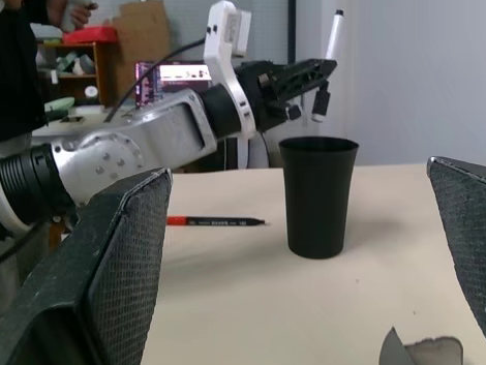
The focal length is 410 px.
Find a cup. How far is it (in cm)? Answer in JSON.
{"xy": [309, 205], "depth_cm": 39.9}
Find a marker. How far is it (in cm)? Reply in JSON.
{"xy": [201, 223], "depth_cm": 49.7}
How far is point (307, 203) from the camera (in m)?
0.40
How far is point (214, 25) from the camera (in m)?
0.33
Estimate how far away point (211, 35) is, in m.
0.34
